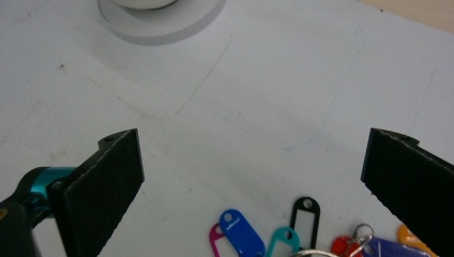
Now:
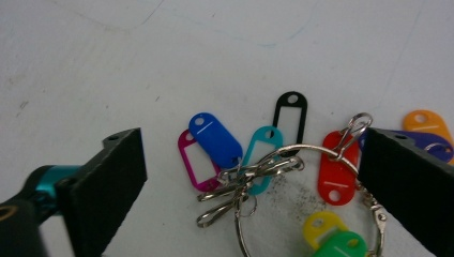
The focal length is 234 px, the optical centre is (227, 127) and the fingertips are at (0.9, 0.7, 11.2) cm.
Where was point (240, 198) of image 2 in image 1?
out of view
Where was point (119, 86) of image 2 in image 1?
[155, 174]
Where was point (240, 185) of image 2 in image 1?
out of view
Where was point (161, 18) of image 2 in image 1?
[192, 111]
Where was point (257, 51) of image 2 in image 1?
[277, 154]
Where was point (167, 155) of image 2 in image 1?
[199, 247]
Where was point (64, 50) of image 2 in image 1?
[103, 132]
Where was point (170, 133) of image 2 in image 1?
[202, 225]
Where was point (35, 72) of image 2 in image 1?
[76, 150]
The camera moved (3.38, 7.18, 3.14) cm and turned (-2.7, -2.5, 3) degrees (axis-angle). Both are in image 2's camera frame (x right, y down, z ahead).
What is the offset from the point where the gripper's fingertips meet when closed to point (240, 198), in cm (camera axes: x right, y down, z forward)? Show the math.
Same point in image 1: out of view, so can't triangulate
Depth ≈ 14.6 cm
Right of the camera = (x - centre x) · depth / focal length = (240 - 227) · 14.6 / 234 = 0.8 cm
Down from the camera = (y - centre y) · depth / focal length = (198 - 127) · 14.6 / 234 = 4.4 cm
From the fingertips = (right, down, depth) - fingertips = (0.8, 4.4, 14.6) - (0.9, 0.7, 11.2) = (-0.1, 3.7, 3.4) cm
Is that point where the fingertips would close? no
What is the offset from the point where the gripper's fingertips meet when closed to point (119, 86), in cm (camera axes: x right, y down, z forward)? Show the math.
Same point in image 1: (155, 174)
Lens distortion: small
Corrected for the turn = (155, 174) rotated by (2.7, 2.5, -3) degrees = (169, 165)
Shift in y = 165 - 86 = 79 px
Pixels from centre = 165 - 127 = 38 px
Depth = (focal length · move down - pixels from centre · move ahead) / shift = (234 · 7.18 - 38 · 3.14) / 79 = (1680.12 - 119.32) / 79 = 1560.8 / 79 = 19.8 cm
Right of the camera = (x - centre x) · depth / focal length = (119 - 227) · 19.8 / 234 = -9.1 cm
Down from the camera = (y - centre y) · depth / focal length = (86 - 127) · 19.8 / 234 = -3.5 cm
From the fingertips = (right, down, depth) - fingertips = (-9.1, -3.5, 19.8) - (0.9, 0.7, 11.2) = (-10.0, -4.2, 8.6) cm
Is that point where the fingertips would close? no
